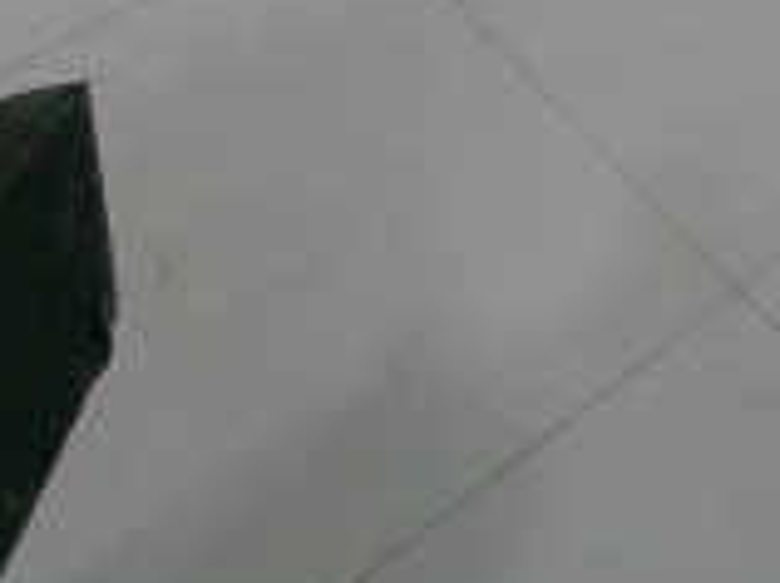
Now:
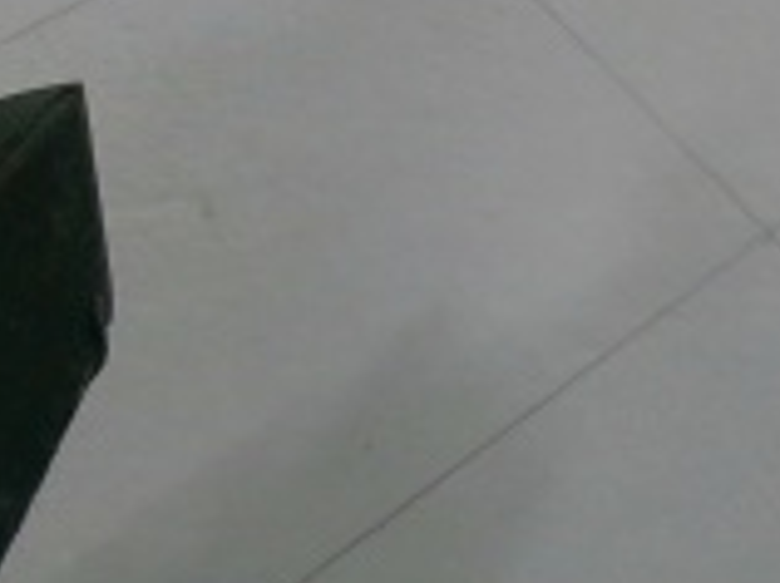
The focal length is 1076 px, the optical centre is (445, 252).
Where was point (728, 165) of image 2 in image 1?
[696, 218]
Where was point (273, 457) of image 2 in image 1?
[232, 525]
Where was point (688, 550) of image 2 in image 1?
out of view
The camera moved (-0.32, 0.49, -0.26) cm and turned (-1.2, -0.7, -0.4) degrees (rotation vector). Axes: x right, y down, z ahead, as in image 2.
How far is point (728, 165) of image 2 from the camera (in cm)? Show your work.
In image 1: (696, 218)
Lens distortion: small
With the camera's turn undone = (696, 218) rotated by (1.2, 0.7, 0.4) degrees = (710, 197)
Parallax in y = 197 - 165 = 32 px
Pixels from centre = 197 - 252 = -55 px
Depth = (focal length * move down - pixels from centre * move ahead) / parallax = (1076 * 0.49 - (-55) * (-0.26)) / 32 = (527.24 - 14.3) / 32 = 512.94 / 32 = 16.0 cm
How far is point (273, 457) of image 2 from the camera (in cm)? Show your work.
In image 1: (232, 525)
Lens distortion: small
With the camera's turn undone = (232, 525) rotated by (1.2, 0.7, 0.4) degrees = (245, 499)
Parallax in y = 499 - 457 = 42 px
Pixels from centre = 499 - 252 = 247 px
Depth = (focal length * move down - pixels from centre * move ahead) / parallax = (1076 * 0.49 - 247 * (-0.26)) / 42 = (527.24 - (-64.22)) / 42 = 591.46 / 42 = 14.1 cm
